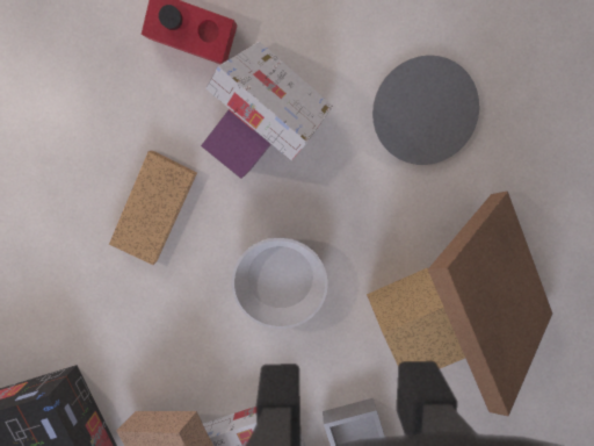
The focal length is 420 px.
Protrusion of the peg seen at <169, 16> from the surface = 7 mm
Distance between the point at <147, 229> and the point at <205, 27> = 191 mm
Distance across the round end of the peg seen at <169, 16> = 18 mm
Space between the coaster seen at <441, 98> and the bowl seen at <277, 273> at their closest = 117 mm
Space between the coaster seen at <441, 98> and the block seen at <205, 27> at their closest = 138 mm
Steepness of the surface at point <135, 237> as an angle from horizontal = 0 degrees
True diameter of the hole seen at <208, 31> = 18 mm
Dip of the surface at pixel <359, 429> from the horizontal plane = 0 degrees
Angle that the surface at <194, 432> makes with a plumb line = 25 degrees
